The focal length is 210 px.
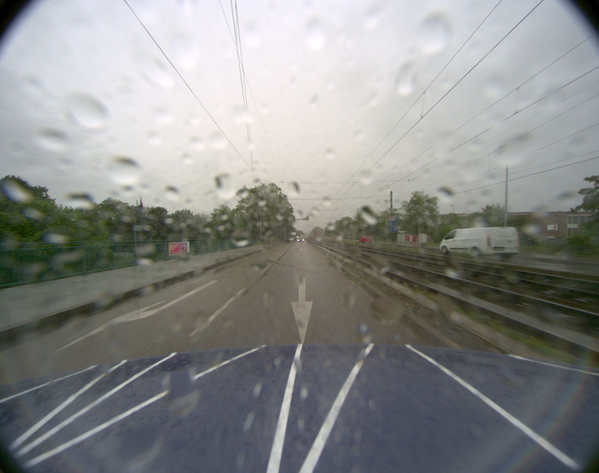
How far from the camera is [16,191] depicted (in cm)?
5499

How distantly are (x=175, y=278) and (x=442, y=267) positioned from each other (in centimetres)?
1163

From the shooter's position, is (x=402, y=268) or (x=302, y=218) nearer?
(x=402, y=268)

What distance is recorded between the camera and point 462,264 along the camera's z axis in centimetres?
1041

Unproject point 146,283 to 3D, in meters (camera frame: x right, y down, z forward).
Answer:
(-5.47, 1.59, 7.46)

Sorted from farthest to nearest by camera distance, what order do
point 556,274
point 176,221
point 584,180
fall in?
point 176,221 → point 584,180 → point 556,274

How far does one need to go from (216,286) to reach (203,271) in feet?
11.6

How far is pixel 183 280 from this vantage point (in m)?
8.58

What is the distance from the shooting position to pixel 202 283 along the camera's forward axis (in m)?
8.00

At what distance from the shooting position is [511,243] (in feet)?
37.1

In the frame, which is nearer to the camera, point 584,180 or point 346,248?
point 346,248

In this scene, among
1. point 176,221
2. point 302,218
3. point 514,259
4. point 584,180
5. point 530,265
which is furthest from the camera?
point 176,221

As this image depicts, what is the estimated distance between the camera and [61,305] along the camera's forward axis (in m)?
5.11

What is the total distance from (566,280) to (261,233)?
147 ft

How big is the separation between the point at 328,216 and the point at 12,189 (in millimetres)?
81362

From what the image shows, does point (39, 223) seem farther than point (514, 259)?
Yes

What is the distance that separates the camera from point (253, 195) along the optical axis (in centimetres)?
4903

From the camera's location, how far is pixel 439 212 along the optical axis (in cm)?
5635

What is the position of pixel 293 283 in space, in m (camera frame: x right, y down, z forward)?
(-0.25, 1.61, 7.63)

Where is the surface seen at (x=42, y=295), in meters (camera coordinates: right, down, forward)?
(-7.30, 1.60, 5.94)

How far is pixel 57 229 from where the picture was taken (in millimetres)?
25279

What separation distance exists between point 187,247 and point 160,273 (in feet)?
21.3

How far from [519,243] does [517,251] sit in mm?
443
